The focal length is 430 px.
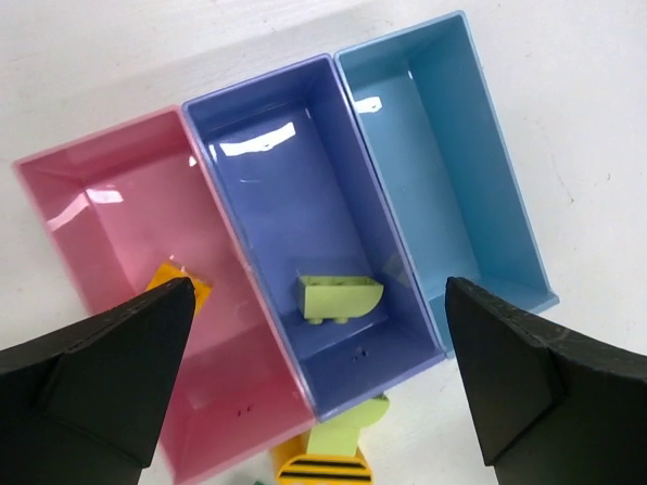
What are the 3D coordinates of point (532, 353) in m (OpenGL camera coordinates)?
(0.042, -0.022, -0.085)

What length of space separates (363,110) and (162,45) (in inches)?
5.04

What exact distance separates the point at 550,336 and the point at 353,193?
0.577 feet

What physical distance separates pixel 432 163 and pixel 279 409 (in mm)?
184

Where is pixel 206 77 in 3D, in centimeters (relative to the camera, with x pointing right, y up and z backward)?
(-7.1, 10.1, -26.0)

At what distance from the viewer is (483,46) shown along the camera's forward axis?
0.29m

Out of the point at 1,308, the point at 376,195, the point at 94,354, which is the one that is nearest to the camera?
the point at 94,354

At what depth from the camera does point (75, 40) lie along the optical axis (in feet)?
0.80

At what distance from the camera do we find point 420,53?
259 millimetres

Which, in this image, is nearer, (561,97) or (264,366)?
(264,366)

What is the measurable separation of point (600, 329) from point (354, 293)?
221 mm

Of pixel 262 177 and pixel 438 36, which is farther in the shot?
pixel 262 177

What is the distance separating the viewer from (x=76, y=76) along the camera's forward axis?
0.25 metres

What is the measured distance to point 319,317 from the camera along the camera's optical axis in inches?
9.79

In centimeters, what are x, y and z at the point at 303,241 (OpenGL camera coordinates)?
(-1.3, 0.1, -27.5)

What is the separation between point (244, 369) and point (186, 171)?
0.425 ft

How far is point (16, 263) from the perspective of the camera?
247 millimetres

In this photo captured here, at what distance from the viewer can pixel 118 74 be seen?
9.84 inches

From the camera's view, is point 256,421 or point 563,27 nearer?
point 256,421

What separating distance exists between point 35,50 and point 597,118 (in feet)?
1.25

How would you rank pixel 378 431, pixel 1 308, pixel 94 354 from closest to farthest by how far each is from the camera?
pixel 94 354, pixel 1 308, pixel 378 431

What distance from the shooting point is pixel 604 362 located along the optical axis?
7.0 cm

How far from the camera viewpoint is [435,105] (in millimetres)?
269
